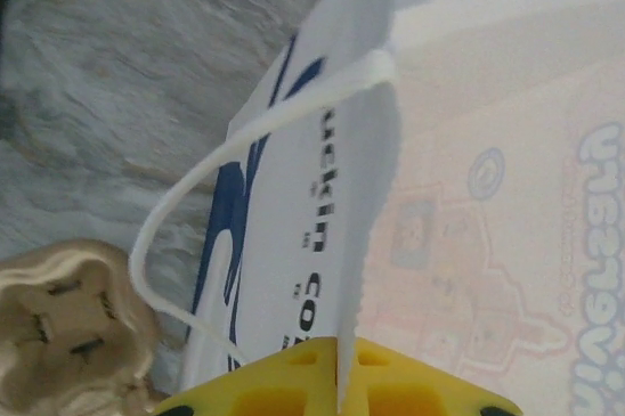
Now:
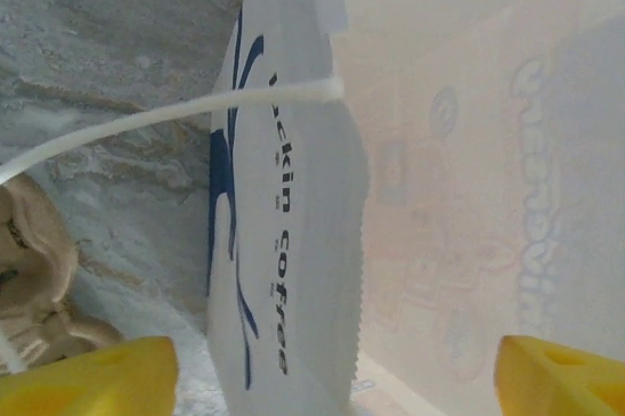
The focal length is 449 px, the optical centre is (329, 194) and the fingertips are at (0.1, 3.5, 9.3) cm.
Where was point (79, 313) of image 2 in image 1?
[154, 390]
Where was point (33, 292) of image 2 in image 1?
[117, 365]
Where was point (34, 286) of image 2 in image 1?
[119, 359]
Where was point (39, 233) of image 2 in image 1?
[129, 306]
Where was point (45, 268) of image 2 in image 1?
[129, 341]
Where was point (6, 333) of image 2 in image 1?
[91, 405]
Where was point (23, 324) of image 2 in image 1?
[106, 397]
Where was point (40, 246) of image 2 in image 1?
[129, 320]
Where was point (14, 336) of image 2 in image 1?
[97, 409]
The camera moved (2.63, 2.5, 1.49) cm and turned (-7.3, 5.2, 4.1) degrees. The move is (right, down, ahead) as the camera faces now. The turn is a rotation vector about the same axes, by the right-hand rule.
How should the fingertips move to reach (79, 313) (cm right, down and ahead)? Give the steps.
Same point in image 1: (154, 390)
Lens distortion: small
Without the rotation = (154, 390) rotated by (7.3, -5.2, -4.1) degrees = (128, 344)
Parallax in x = 128 − 79 = 49 px
Pixels from centre = 128 − 329 = -201 px
Depth = (focal length × move right − pixels from centre × move ahead) ÷ parallax = (449 × 2.63 − (-201) × 1.49) ÷ 49 = (1180.87 − (-299.49)) ÷ 49 = 1480.36 ÷ 49 = 30.2 cm
Right of the camera ≈ -17.0 cm
Down from the camera ≈ 8.1 cm
From the fingertips = (right, down, depth) − fingertips = (-17.0, 8.1, 30.2) − (0.1, 3.5, 9.3) = (-17.1, 4.6, 20.9) cm
Between the fingers? no
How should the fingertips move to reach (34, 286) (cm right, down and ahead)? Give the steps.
Same point in image 1: (119, 359)
Lens distortion: small
Without the rotation = (119, 359) rotated by (7.3, -5.2, -4.1) degrees = (88, 319)
Parallax in x = 88 − 34 = 54 px
Pixels from centre = 88 − 329 = -241 px
Depth = (focal length × move right − pixels from centre × move ahead) ÷ parallax = (449 × 2.63 − (-241) × 1.49) ÷ 54 = (1180.87 − (-359.09)) ÷ 54 = 1539.96 ÷ 54 = 28.5 cm
Right of the camera ≈ -19.0 cm
Down from the camera ≈ 5.9 cm
From the fingertips = (right, down, depth) − fingertips = (-19.0, 5.9, 28.5) − (0.1, 3.5, 9.3) = (-19.1, 2.4, 19.2) cm
Between the fingers? no
